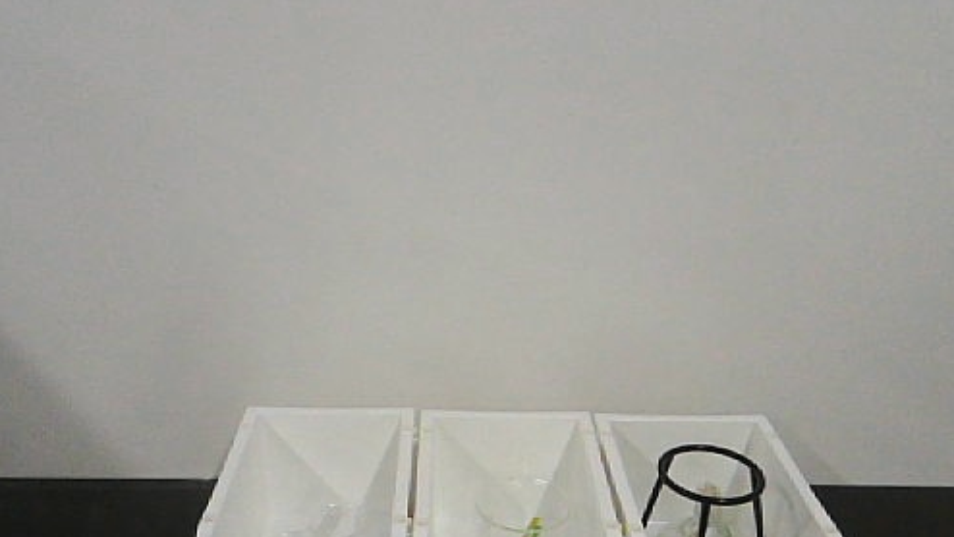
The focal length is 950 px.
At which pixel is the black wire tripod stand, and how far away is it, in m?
(680, 451), 0.852 m
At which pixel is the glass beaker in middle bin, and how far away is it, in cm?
(522, 522), 88.0 cm
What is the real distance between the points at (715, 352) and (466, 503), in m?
0.275
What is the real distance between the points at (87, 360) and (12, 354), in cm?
7.3
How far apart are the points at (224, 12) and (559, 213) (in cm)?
33.0
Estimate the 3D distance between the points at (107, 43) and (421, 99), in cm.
26.7
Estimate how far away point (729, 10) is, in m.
0.780
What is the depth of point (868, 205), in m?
0.846
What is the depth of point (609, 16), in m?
0.781
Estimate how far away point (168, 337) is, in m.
0.902
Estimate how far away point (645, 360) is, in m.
0.899
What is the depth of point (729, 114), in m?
0.814
